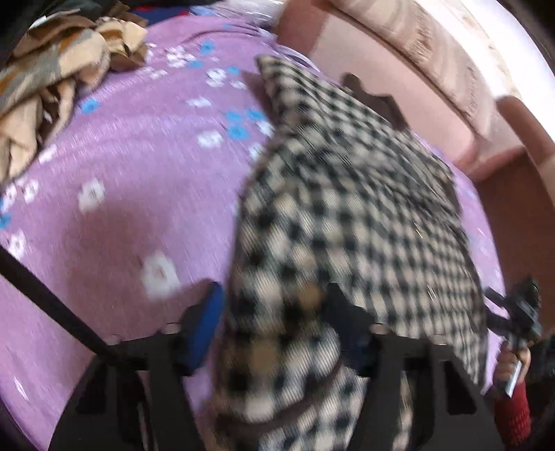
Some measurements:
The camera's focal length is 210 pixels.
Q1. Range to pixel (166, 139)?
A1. 15.1 cm or so.

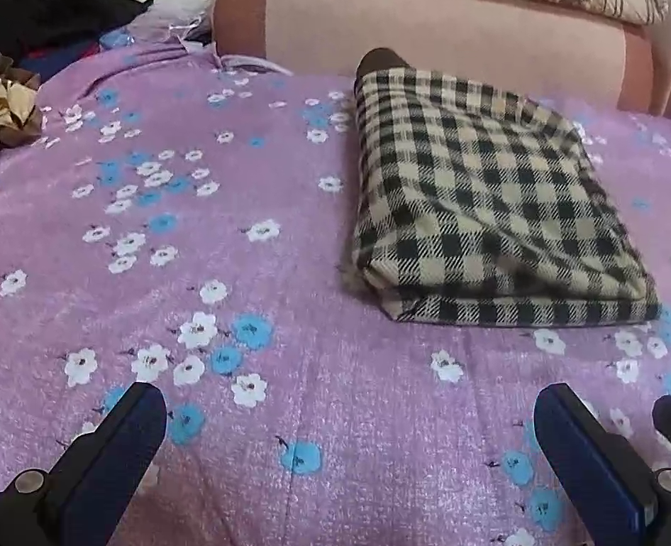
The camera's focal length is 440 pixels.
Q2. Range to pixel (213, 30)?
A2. 64.6 cm or so.

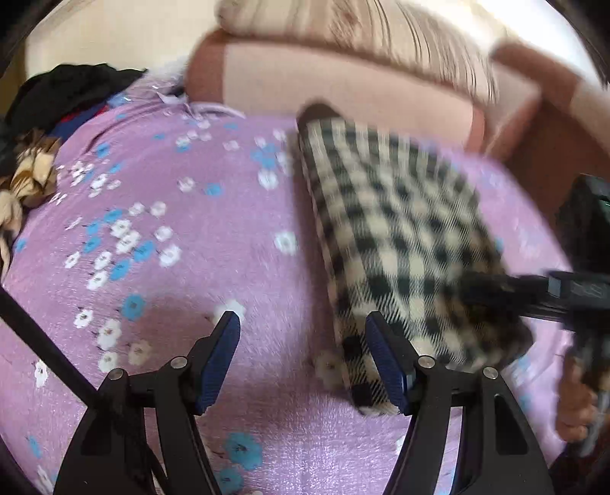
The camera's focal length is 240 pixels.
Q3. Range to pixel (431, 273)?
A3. 15.4 cm or so.

